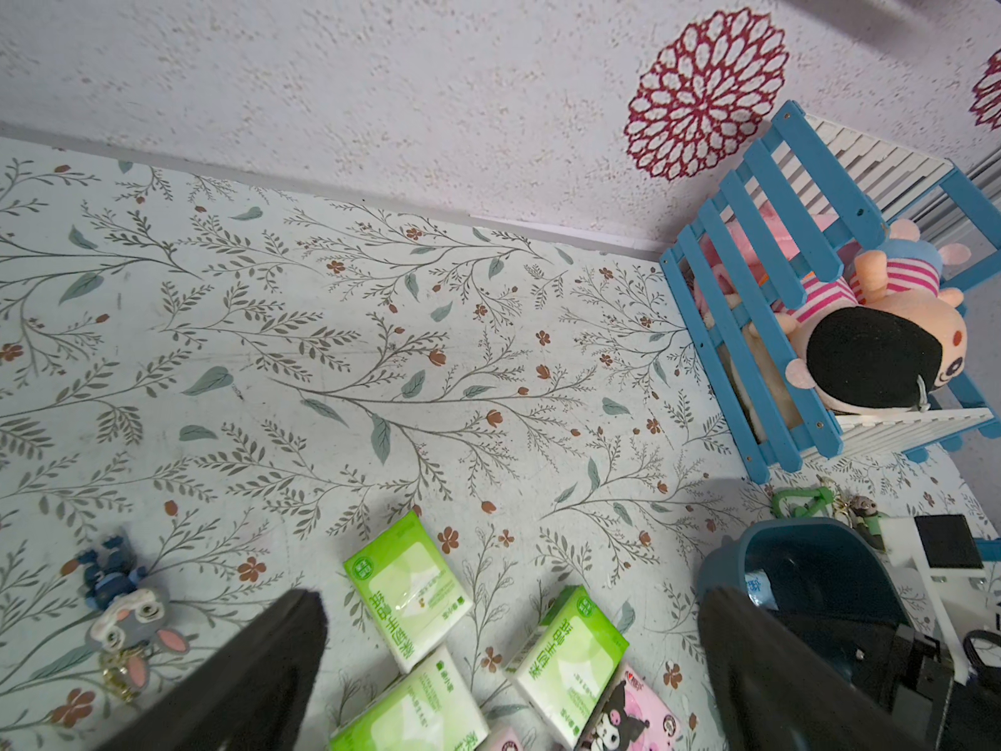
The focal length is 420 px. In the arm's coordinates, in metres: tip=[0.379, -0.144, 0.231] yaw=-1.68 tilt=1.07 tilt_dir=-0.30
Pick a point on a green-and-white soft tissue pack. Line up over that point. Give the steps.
Green-and-white soft tissue pack: at (425, 715)
Where the gripper would land: (411, 643)
Offset right in the image ≈ 0.013 m
Offset up in the image ≈ -0.034 m
Image right, in the arm's axes = (cos(yaw), sin(yaw)) = (cos(-1.68), sin(-1.68)) = (-0.109, -0.994)
Image up, in the arm's axes = (-sin(yaw), cos(yaw)) = (0.994, -0.109)
Move = offset right * image right + offset up * image up = 0.013 * (-0.109, -0.994) + (-0.034) * (0.994, -0.109) = (-0.035, -0.009) m
Target = tip + move = (0.379, -0.144) + (-0.035, -0.009) = (0.344, -0.153) m
Length of the move = sqrt((-0.035)^2 + (-0.009)^2) = 0.036 m
Already lined up (within 0.02 m)? 0.036 >= 0.02, so no
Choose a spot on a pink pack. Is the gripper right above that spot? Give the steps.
Pink pack: at (634, 723)
Where the gripper would land: (411, 643)
Offset right in the image ≈ 0.153 m
Offset up in the image ≈ -0.043 m
Image right, in the arm's axes = (cos(yaw), sin(yaw)) = (cos(-1.68), sin(-1.68)) = (-0.109, -0.994)
Image up, in the arm's axes = (-sin(yaw), cos(yaw)) = (0.994, -0.109)
Move = offset right * image right + offset up * image up = 0.153 * (-0.109, -0.994) + (-0.043) * (0.994, -0.109) = (-0.059, -0.147) m
Target = tip + move = (0.379, -0.144) + (-0.059, -0.147) = (0.320, -0.291) m
Length of the move = sqrt((-0.059)^2 + (-0.147)^2) = 0.158 m
Lined up (within 0.02 m)? 0.158 >= 0.02, so no
